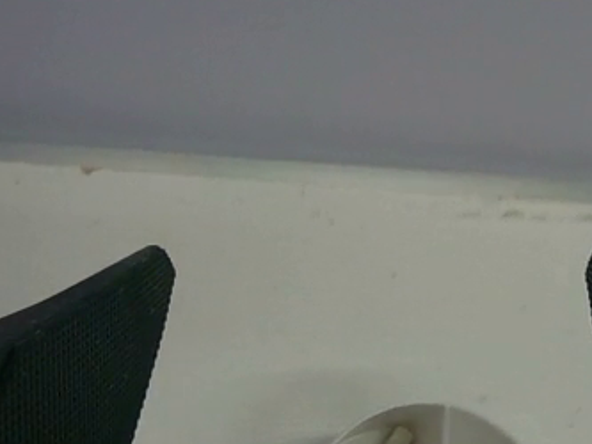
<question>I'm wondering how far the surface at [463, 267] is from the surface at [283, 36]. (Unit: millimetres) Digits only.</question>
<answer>226</answer>
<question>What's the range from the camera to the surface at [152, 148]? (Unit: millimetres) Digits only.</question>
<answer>538</answer>
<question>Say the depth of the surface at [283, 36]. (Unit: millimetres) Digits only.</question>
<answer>426</answer>
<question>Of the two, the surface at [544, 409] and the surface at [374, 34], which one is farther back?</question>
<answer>surface at [544, 409]</answer>
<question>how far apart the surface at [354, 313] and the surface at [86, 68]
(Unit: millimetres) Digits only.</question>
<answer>240</answer>
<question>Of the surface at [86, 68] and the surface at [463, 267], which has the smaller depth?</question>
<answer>surface at [86, 68]</answer>
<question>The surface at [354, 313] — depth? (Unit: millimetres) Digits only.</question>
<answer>496</answer>
